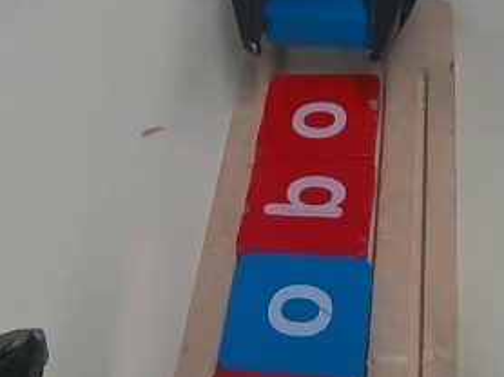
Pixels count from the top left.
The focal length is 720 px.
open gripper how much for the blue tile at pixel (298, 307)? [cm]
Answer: The blue tile at pixel (298, 307) is approximately 3 centimetres in width.
